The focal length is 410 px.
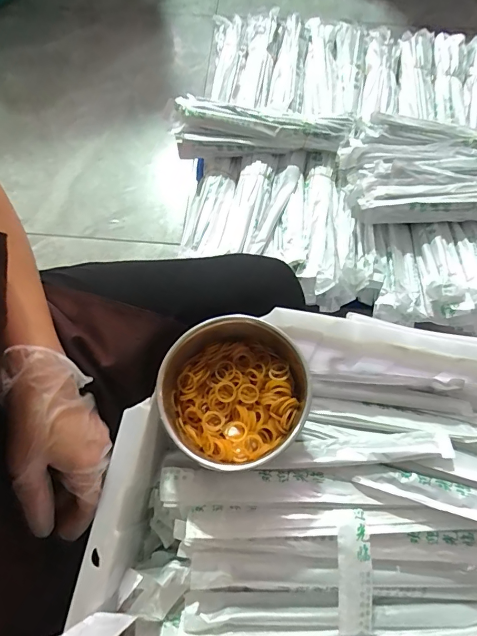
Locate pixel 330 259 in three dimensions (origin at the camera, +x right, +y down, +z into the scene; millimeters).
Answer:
(128, -82, 572)

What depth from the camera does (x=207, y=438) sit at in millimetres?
374

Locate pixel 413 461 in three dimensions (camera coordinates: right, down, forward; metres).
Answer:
(0.164, 0.135, 0.384)

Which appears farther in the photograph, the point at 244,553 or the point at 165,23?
the point at 165,23

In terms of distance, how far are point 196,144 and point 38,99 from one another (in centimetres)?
72.9

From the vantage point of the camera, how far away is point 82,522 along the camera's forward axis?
1.082ft

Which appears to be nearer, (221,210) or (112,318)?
(112,318)

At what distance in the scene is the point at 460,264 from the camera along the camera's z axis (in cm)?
57.2

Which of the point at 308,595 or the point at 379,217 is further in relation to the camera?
the point at 379,217

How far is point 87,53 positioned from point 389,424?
4.073 feet

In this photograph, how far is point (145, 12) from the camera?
1.258 meters

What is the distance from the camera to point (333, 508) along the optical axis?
0.378 meters

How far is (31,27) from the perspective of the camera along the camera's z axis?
1.191 meters

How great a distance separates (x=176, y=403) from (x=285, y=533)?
0.500ft

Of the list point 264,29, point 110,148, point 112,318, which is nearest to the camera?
point 112,318

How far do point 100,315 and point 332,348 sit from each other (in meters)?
0.224

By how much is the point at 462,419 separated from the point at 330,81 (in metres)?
0.634

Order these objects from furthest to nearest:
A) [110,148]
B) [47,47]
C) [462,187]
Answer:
[47,47] → [110,148] → [462,187]

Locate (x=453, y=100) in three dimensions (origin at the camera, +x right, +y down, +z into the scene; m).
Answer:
(0.387, -0.392, 0.736)

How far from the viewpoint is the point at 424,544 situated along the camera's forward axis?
375 millimetres

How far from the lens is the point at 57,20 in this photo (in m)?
1.179

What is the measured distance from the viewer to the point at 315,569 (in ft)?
1.237

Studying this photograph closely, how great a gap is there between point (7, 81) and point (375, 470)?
52.35 inches
